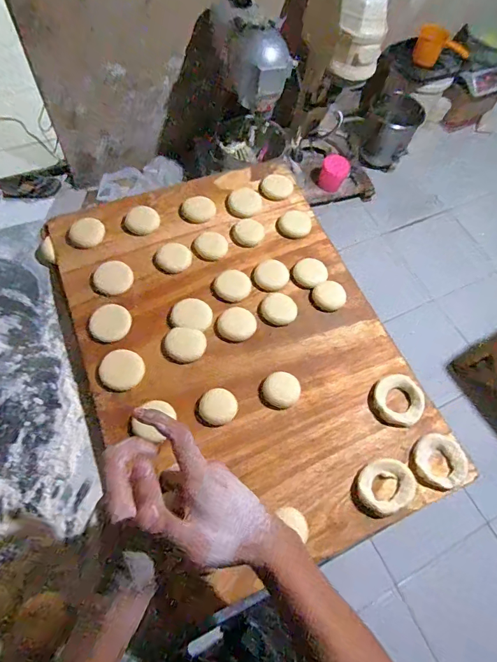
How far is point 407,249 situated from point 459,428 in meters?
0.847

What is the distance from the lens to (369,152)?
2.097 m

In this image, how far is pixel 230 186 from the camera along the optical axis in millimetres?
697

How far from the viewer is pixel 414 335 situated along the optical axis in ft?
5.841

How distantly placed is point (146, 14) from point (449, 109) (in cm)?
169.7

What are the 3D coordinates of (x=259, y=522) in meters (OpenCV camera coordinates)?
(0.009, 0.163, 0.341)

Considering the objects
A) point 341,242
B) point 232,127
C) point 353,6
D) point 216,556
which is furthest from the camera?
point 341,242

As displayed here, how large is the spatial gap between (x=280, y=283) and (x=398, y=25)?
2010mm

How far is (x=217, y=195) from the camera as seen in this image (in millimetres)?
691

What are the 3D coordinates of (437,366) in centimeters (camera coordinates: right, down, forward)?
(78.5, 15.0, 166.2)

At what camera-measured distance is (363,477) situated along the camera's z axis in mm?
499

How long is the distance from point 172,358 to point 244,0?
1.408 meters

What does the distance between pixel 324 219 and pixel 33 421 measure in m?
1.886

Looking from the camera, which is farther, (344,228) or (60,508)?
(344,228)

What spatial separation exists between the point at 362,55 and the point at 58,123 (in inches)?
46.75

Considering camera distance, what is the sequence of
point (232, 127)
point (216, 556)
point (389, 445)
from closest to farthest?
point (216, 556)
point (389, 445)
point (232, 127)

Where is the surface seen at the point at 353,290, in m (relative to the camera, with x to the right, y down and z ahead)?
(0.167, -0.064, 0.636)

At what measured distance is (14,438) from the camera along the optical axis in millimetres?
513

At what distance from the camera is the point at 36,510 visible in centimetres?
47.9

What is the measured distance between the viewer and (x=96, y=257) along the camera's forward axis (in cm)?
61.8

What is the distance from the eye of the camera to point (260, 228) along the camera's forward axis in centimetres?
66.8

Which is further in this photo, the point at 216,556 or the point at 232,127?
the point at 232,127
